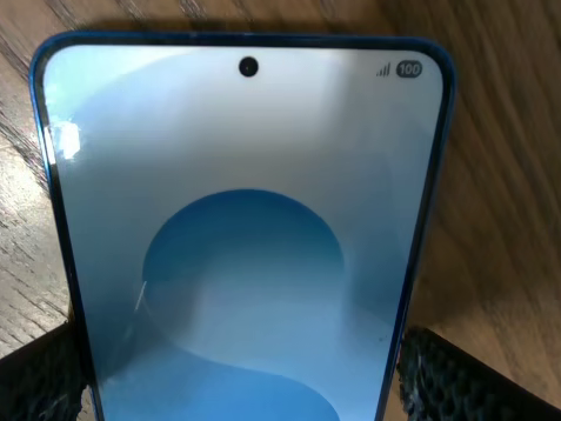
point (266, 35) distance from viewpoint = 6.9 centimetres.
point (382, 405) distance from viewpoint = 10.4 centimetres.
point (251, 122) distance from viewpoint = 7.2 centimetres.
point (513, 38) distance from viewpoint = 8.1 centimetres.
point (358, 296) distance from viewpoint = 9.1 centimetres.
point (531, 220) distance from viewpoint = 10.0 centimetres.
